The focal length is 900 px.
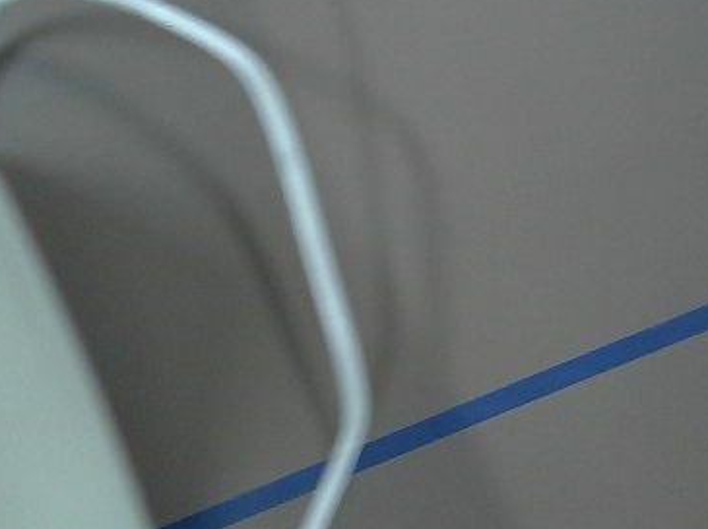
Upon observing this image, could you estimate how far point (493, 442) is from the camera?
0.40 meters

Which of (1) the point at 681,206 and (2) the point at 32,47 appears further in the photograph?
(2) the point at 32,47

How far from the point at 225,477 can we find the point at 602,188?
208 millimetres

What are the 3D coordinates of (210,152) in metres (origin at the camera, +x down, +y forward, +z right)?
(-0.051, 0.406, -0.064)

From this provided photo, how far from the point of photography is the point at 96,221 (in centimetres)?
41.0

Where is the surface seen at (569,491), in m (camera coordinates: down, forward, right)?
(0.100, 0.400, 0.095)

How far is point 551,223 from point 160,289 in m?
0.18

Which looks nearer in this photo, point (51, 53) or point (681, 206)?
point (681, 206)

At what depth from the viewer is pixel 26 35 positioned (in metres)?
0.42

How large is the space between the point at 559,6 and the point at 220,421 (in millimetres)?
240

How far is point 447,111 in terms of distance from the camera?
406 mm

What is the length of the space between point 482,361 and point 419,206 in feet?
0.24

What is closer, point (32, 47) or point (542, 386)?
point (542, 386)

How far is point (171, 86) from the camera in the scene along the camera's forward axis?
0.41 meters

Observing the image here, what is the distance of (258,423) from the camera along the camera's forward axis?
39.6 centimetres

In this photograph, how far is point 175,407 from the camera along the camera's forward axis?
40.1 centimetres

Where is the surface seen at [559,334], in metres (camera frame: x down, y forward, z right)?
(0.031, 0.396, 0.091)

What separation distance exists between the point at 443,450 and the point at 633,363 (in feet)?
0.30

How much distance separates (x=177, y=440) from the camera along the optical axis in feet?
1.31

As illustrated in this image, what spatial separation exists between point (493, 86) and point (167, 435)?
212mm

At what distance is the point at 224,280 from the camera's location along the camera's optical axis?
40.1cm
